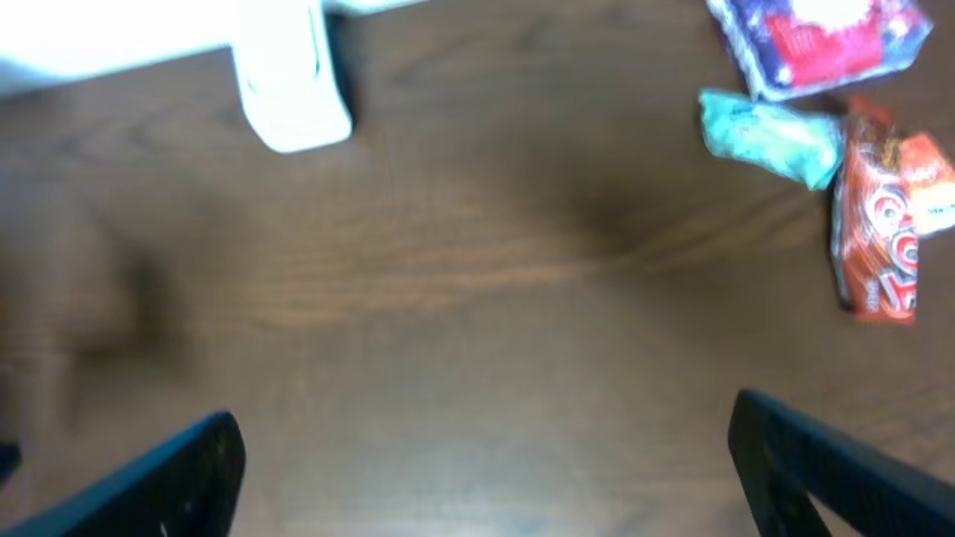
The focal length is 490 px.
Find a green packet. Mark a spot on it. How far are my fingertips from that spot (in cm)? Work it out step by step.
Where the fingertips would meet: at (472, 444), depth ≈ 9.5 cm
Green packet: at (757, 133), depth ≈ 39.1 cm
Forward = object depth - fingertip depth = 39.1 - 9.5 = 29.6 cm
Right of the fingertips ≈ 23.2 cm
Down from the fingertips ≈ -14.3 cm
Total distance = sqrt(forward^2 + right^2 + down^2) = sqrt(29.6^2 + 23.2^2 + (-14.3)^2) = 40.2 cm
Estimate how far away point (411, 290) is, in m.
0.434
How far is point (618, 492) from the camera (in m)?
0.357
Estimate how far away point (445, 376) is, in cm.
40.5
